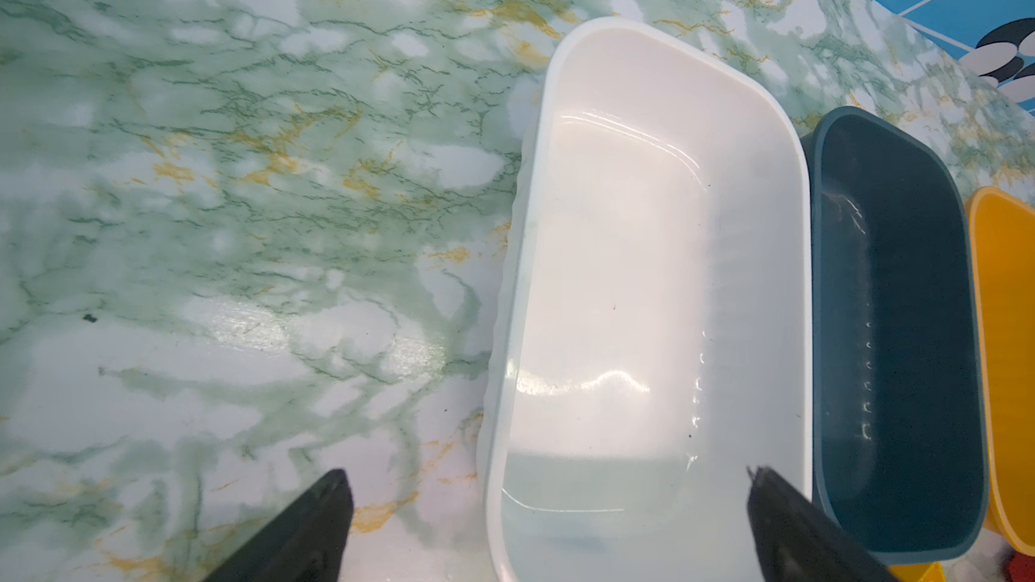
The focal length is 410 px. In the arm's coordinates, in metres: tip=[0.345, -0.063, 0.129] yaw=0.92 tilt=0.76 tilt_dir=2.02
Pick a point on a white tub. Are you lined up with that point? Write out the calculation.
White tub: pixel (650, 387)
Going straight down, the gripper lands at: (445, 415)
Gap right in the image ~ 0.119 m
Gap up in the image ~ 0.009 m
Image right, in the arm's axes = (cos(yaw), sin(yaw)) = (cos(0.92), sin(0.92)) = (0.606, 0.796)
Image up, in the arm's axes = (-sin(yaw), cos(yaw)) = (-0.796, 0.606)
Move = gap right * image right + gap up * image up = 0.119 * (0.606, 0.796) + 0.009 * (-0.796, 0.606) = (0.065, 0.100) m
Goal = tip + move = (0.345, -0.063) + (0.065, 0.100) = (0.410, 0.037) m
Distance to move = sqrt(0.065**2 + 0.100**2) = 0.119 m
Lined up (within 0.02 m)? 0.119 >= 0.02, so no
